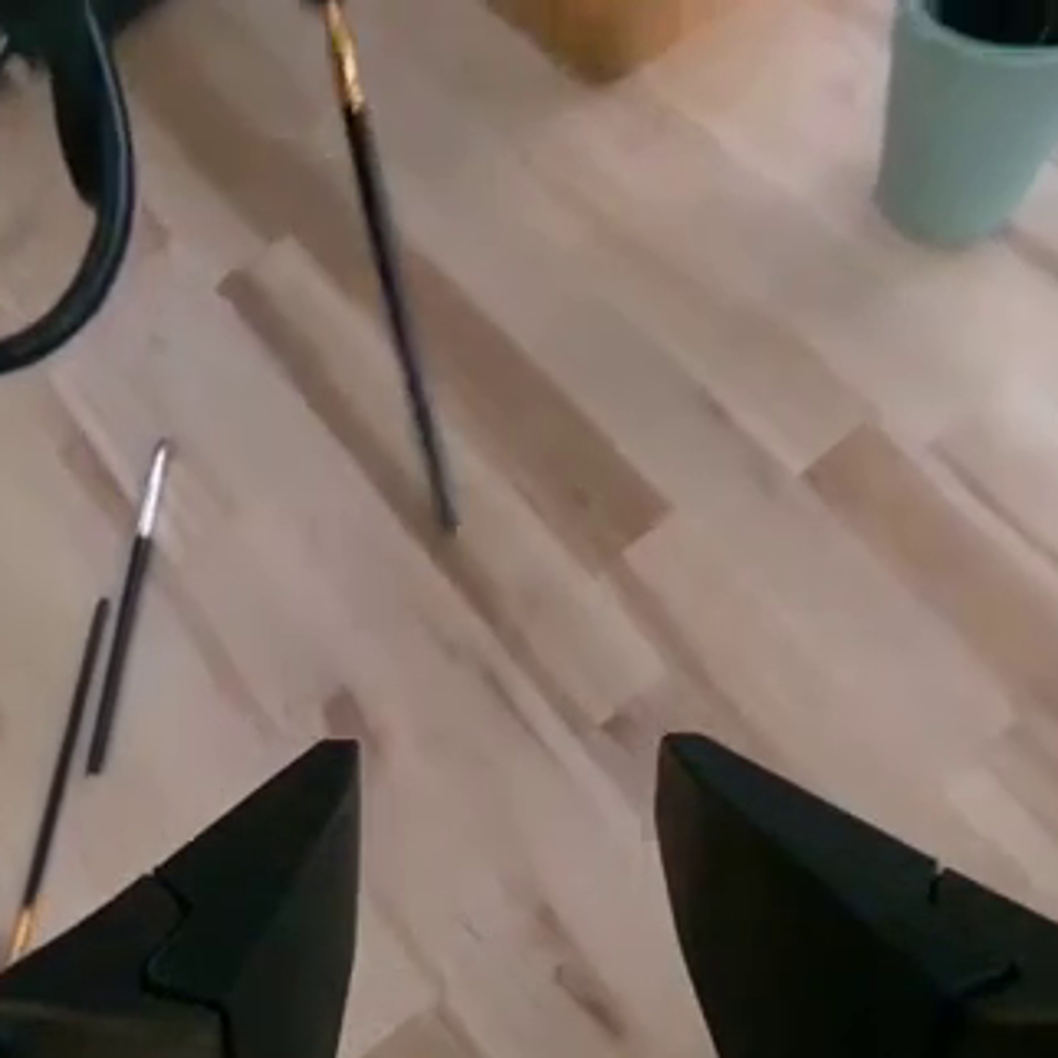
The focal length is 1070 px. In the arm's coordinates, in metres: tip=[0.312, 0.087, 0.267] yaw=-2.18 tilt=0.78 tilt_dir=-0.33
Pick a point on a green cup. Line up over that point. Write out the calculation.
Green cup: at (984, 96)
Spot straight below the gripper: (669, 947)
Error right in the image ≈ 0.133 m
Error up in the image ≈ 0.269 m
Image right, in the arm's axes = (cos(yaw), sin(yaw)) = (cos(-2.18), sin(-2.18)) = (-0.572, -0.820)
Image up, in the arm's axes = (-sin(yaw), cos(yaw)) = (0.820, -0.572)
Move = error right × image right + error up × image up = 0.133 × (-0.572, -0.820) + 0.269 × (0.820, -0.572) = (0.145, -0.263) m
Goal = tip + move = (0.312, 0.087) + (0.145, -0.263) = (0.457, -0.176) m
Distance to move = √(0.145² + (-0.263)²) = 0.300 m
Lined up to begin with (within 0.02 m)? 0.300 ≥ 0.02, so no
